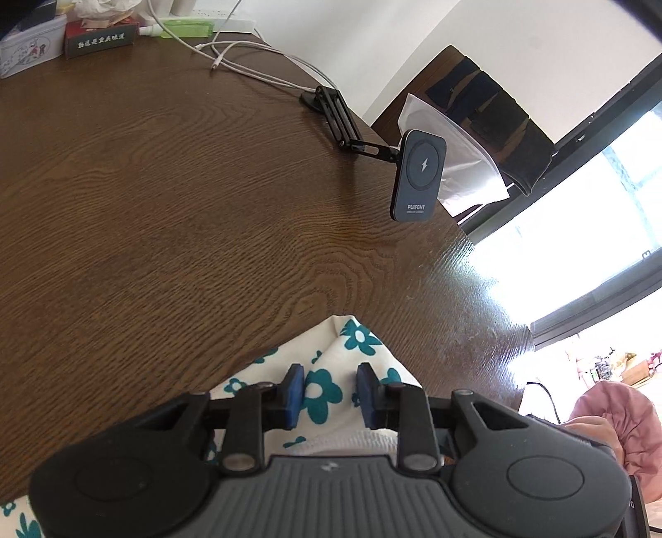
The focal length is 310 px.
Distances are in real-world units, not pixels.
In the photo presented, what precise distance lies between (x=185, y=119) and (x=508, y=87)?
1.052m

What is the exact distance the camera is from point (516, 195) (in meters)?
0.948

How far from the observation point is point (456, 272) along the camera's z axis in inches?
13.18

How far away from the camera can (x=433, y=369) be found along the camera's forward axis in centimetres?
25.1

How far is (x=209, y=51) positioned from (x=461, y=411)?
50.0 cm

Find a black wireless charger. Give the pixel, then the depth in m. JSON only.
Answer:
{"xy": [420, 176], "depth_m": 0.262}

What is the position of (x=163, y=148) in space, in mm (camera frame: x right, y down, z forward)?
(-141, -128, 209)

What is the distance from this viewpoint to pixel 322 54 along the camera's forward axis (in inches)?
25.07

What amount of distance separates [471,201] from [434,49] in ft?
2.297

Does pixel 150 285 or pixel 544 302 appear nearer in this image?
pixel 150 285

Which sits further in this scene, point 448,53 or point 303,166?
point 448,53

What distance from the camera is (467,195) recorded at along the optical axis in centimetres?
60.1

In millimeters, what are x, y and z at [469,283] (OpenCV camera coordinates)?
(165, -20, 341)

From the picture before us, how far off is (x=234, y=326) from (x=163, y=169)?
0.461 ft

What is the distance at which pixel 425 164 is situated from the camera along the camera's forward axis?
0.258 m

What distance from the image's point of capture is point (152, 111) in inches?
8.65

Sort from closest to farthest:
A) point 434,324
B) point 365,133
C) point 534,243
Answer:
point 434,324 → point 365,133 → point 534,243

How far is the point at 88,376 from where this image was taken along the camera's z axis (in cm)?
12.5
